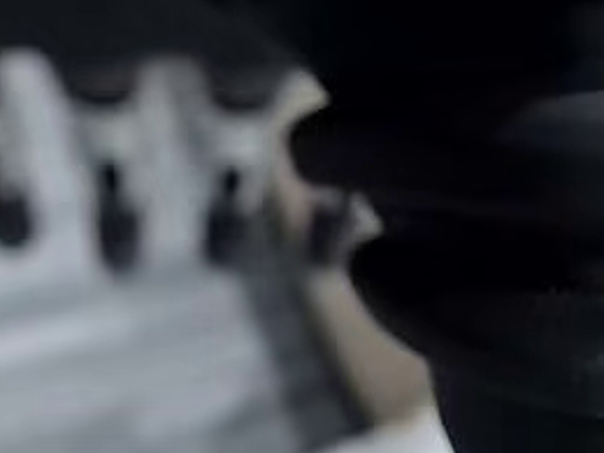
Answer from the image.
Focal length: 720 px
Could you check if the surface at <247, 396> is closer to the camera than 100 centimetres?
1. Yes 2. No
1
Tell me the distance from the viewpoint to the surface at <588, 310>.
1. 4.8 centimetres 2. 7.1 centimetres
2
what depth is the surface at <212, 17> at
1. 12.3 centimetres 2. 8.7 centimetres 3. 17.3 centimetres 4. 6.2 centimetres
2
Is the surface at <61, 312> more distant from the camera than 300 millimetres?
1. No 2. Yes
2
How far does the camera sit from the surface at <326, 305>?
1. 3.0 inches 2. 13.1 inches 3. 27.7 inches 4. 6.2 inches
3
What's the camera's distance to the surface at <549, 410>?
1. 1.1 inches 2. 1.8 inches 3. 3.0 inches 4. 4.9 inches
3
